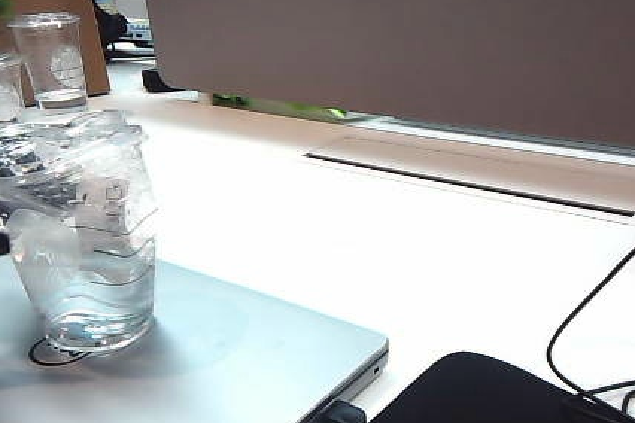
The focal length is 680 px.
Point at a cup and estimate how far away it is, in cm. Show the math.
Location: (45, 36)
Edges: (26, 65), (81, 59)
Span in pixels = sqrt((81 - 26)^2 + (65 - 59)^2) = 55 px
Real span ≈ 7.5 cm
Depth = focal length * real span / span in pixels = 680 * 7.5 / 55 = 92.7 cm
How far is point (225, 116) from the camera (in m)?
0.970
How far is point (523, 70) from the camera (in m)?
0.708
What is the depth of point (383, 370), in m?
0.399
